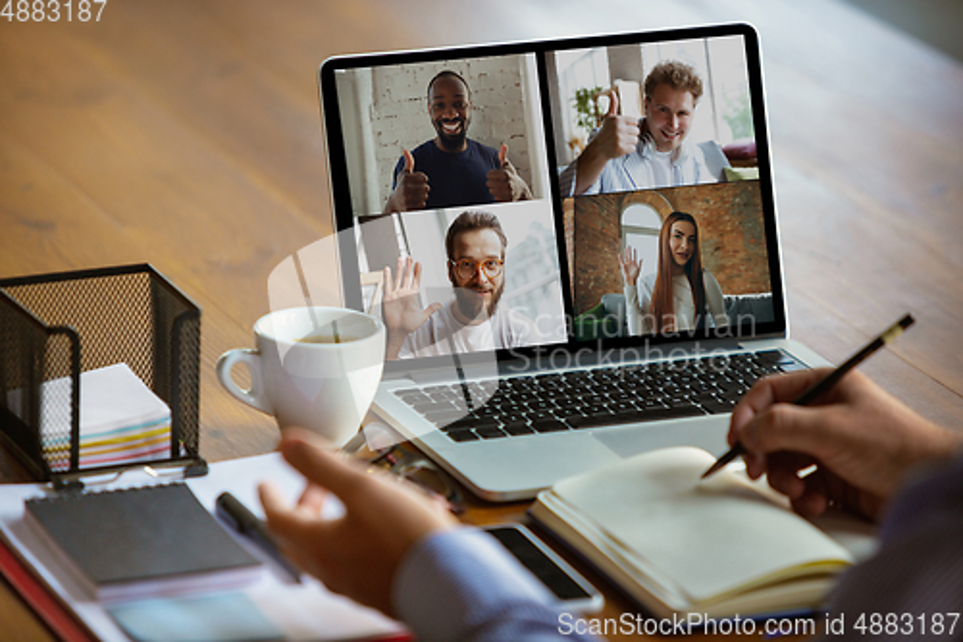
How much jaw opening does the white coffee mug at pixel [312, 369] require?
0.080 m.
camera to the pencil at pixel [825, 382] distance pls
0.871 m.
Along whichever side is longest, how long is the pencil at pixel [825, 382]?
0.155 m.
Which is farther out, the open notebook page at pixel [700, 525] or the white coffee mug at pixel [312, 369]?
The white coffee mug.
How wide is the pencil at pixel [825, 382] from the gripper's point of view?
0.007 m.
